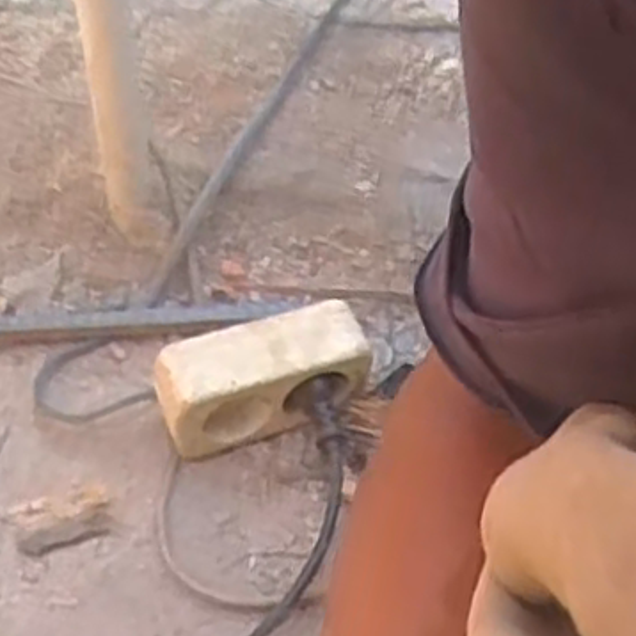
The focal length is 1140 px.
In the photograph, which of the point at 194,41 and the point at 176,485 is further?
the point at 194,41

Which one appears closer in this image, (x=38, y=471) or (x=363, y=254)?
(x=38, y=471)

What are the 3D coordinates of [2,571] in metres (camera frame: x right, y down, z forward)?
(-0.156, 0.125, 0.551)

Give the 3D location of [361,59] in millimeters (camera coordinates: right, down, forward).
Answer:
(25, -151, 677)

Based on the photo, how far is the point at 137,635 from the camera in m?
0.534

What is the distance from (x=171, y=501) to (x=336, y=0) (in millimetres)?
315

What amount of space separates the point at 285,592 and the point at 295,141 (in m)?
0.258

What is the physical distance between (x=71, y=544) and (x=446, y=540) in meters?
0.274

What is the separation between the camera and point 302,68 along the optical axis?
2.202ft

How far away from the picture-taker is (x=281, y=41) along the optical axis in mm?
673

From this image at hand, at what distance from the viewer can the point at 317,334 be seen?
573 mm

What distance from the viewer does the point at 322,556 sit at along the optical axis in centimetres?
54.8

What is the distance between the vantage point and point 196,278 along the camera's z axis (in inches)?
25.28

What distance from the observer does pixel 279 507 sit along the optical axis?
1.908 ft

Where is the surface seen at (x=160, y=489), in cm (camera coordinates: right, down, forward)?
(-8.1, 8.8, 58.1)

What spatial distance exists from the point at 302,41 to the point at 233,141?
0.255 ft

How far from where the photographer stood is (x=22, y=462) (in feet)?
1.917

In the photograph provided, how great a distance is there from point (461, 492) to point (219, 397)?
0.224 meters

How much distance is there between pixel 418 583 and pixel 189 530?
0.799 ft

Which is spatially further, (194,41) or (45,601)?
(194,41)

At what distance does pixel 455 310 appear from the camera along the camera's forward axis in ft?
0.944
